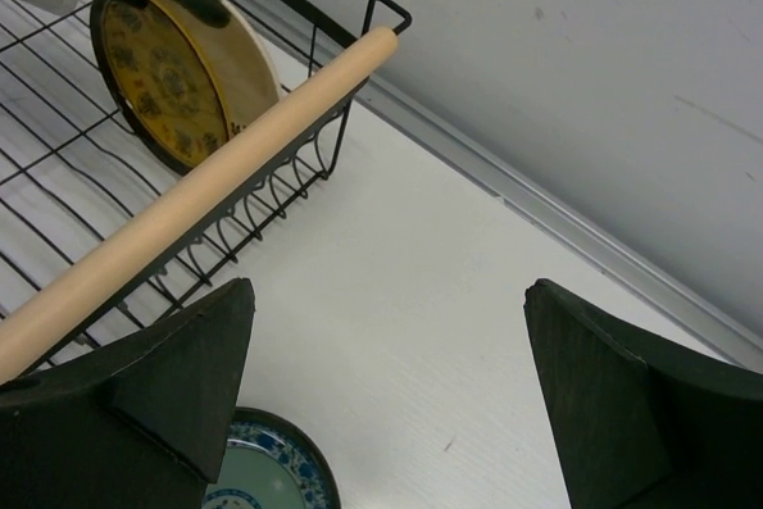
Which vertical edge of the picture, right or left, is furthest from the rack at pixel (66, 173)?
right
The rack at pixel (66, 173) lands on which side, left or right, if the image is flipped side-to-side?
right
